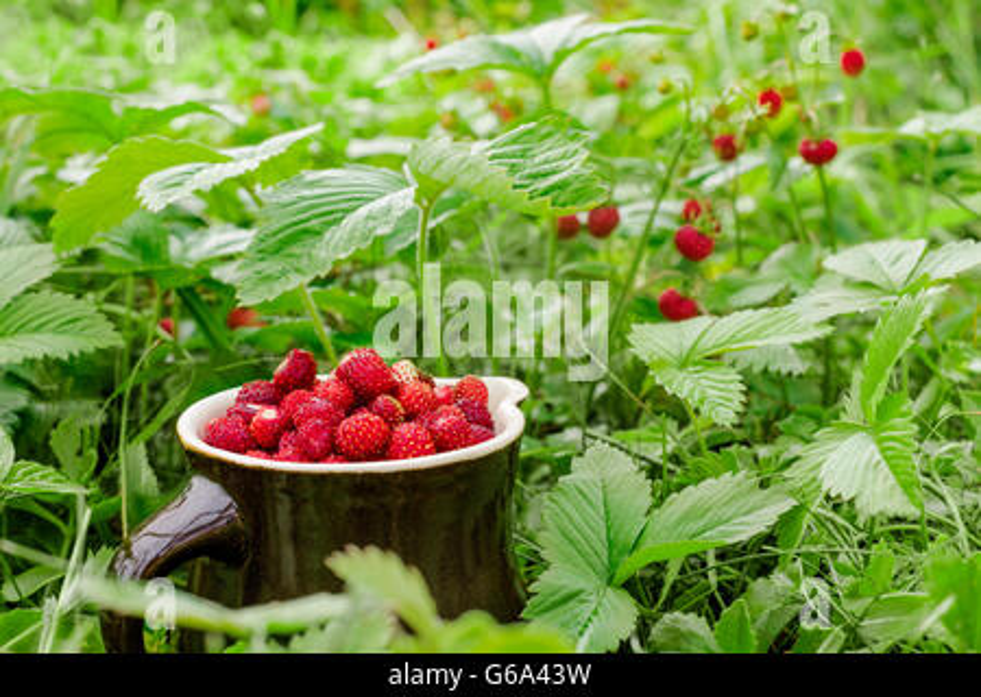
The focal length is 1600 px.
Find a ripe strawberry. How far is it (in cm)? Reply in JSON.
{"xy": [367, 373], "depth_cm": 40.5}
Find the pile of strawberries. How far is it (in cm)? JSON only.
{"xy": [352, 412], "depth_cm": 40.3}
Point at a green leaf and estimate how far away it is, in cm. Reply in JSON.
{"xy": [528, 46], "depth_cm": 56.3}
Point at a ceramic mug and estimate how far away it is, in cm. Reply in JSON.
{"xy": [334, 512], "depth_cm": 37.1}
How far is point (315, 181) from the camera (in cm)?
44.2
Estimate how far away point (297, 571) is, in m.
0.379
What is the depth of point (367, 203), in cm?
43.4
